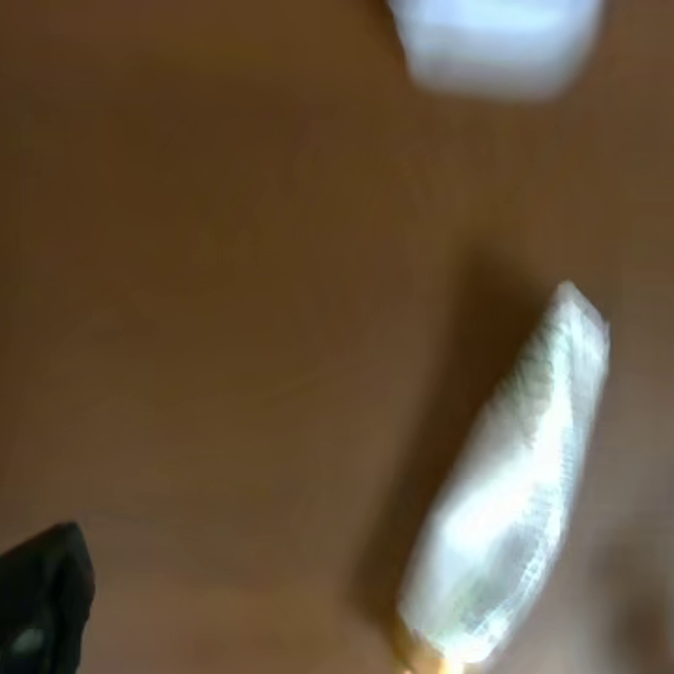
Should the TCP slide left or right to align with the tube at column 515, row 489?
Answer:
right
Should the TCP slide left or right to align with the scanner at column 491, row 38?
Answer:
right
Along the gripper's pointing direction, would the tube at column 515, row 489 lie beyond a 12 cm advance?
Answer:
Yes
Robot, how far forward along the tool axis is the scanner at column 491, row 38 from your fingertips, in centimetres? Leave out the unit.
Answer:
27.9
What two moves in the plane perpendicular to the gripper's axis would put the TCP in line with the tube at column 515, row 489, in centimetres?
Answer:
right 5.8; down 12.3
